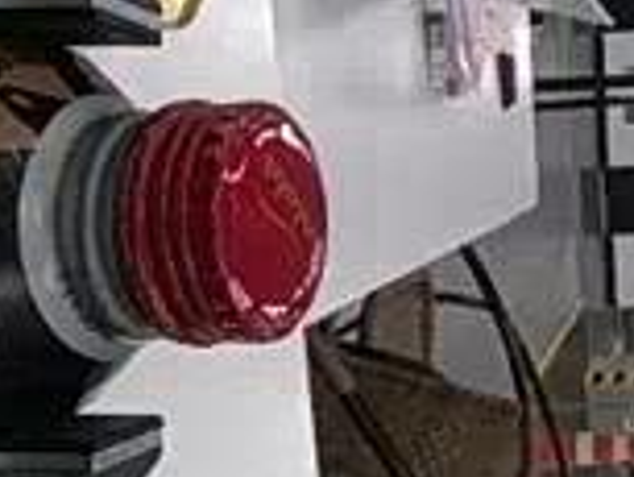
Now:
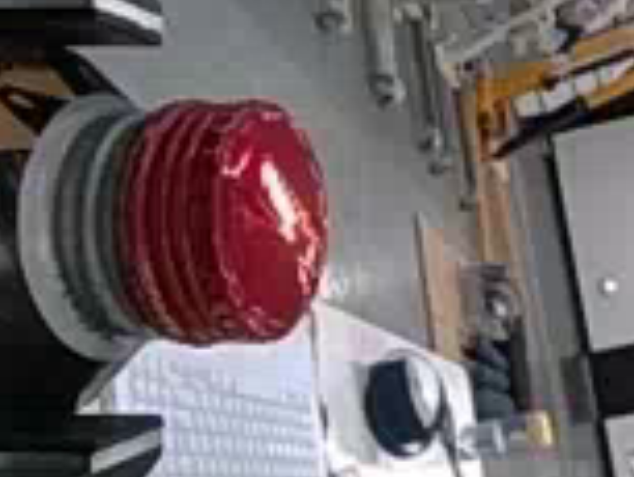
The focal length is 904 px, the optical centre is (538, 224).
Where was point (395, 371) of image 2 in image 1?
out of view
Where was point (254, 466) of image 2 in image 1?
out of view
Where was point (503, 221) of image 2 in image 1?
out of view
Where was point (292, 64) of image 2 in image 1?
out of view
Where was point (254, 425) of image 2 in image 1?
out of view
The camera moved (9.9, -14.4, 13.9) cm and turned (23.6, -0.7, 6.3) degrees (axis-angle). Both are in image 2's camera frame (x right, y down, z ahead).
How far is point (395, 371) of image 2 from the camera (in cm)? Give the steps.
In image 1: out of view, so can't triangulate
Estimated depth ≈ 120.7 cm
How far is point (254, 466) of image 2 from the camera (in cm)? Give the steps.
In image 1: out of view, so can't triangulate
Estimated depth ≈ 82.1 cm
